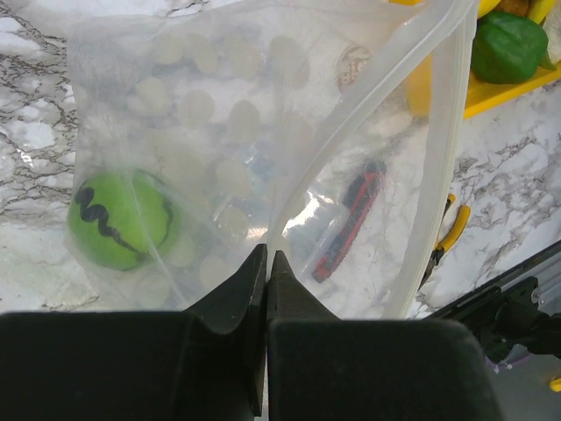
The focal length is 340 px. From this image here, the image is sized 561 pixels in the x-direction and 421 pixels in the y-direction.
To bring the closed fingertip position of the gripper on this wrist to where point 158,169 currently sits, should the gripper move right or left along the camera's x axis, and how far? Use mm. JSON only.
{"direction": "left", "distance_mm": 113}

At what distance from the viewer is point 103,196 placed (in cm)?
30.9

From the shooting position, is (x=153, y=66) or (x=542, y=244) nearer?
(x=153, y=66)

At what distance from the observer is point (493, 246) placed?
555 millimetres

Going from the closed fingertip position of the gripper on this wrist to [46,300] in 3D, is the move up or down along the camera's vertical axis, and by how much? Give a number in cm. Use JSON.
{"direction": "down", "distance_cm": 5.6}

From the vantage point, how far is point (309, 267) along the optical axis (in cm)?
40.3

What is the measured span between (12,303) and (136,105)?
7.91 inches

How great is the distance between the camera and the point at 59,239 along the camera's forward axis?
0.294 meters

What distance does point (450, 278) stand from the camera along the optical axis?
523 millimetres

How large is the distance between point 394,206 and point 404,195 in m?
0.021

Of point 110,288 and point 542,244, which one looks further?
point 542,244

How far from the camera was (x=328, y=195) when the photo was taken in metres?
0.402

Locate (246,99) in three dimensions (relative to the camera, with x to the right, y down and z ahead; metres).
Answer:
(-0.037, -0.119, 0.353)

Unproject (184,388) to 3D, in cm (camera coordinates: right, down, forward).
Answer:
(-1.1, 2.0, 3.9)

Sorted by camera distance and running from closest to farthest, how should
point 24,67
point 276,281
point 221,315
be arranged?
1. point 221,315
2. point 276,281
3. point 24,67

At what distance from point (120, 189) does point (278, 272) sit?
255 mm

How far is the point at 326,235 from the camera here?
0.406 meters

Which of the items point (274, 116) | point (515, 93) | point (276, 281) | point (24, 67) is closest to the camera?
point (276, 281)

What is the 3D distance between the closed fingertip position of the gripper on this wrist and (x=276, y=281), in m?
0.047

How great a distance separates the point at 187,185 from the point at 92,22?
0.156m

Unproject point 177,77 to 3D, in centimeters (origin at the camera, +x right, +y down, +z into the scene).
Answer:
(-10.0, -13.0, 32.3)

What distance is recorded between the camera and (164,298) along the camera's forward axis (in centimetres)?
34.4

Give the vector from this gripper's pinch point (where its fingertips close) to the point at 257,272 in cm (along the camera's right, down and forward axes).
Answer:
(-0.2, 0.0, -3.9)

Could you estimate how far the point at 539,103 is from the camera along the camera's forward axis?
21.40 inches

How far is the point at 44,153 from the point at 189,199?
0.414ft

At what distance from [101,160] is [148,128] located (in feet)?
0.167

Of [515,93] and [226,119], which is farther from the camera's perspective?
[515,93]
